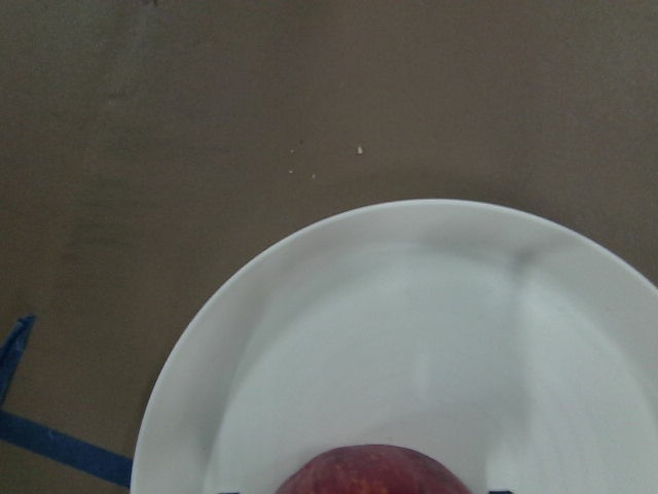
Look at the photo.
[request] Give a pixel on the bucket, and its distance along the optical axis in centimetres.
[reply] Not visible.
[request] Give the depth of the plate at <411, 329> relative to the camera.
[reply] Roughly 16.2 cm.
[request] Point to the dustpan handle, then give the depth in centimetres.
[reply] Not in the image.
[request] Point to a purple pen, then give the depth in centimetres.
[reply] No purple pen in view.
